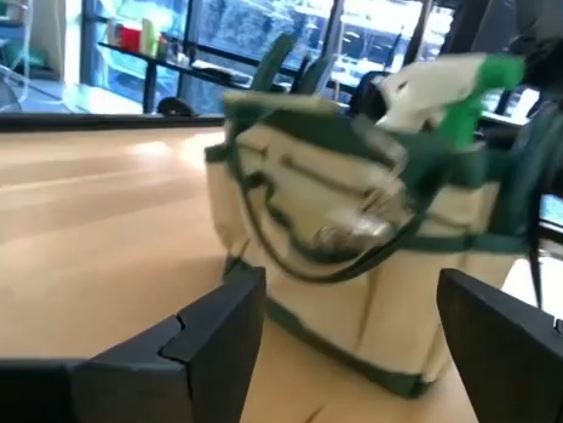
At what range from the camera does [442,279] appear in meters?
0.100

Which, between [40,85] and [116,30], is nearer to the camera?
[116,30]

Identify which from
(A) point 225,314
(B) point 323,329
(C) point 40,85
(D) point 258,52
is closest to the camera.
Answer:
(A) point 225,314

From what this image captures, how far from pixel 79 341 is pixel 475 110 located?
0.241m

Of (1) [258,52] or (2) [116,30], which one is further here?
(1) [258,52]

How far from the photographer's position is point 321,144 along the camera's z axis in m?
0.208

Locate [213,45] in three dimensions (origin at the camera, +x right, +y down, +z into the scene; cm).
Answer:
(-69.2, -171.3, 413.0)

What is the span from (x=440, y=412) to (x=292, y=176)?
6.52 inches

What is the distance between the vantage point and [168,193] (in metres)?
0.441

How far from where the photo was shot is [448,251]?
19.1 centimetres

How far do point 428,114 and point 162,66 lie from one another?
2672 millimetres

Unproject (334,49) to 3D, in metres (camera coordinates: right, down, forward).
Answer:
(0.488, -1.474, 3.543)

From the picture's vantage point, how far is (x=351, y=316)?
0.228 metres

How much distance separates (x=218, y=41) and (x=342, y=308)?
4.309 m

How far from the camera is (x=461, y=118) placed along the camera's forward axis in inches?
7.35

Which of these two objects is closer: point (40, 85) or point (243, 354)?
point (243, 354)

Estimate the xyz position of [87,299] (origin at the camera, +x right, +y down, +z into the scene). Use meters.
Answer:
(-0.121, 0.055, 0.254)

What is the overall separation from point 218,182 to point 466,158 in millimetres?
164

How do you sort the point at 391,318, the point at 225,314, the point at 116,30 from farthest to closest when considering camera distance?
1. the point at 116,30
2. the point at 391,318
3. the point at 225,314

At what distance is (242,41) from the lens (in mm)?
3962

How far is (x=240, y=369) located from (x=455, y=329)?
0.051 metres

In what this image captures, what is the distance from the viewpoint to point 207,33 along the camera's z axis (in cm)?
412.9

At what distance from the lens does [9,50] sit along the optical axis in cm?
424.3
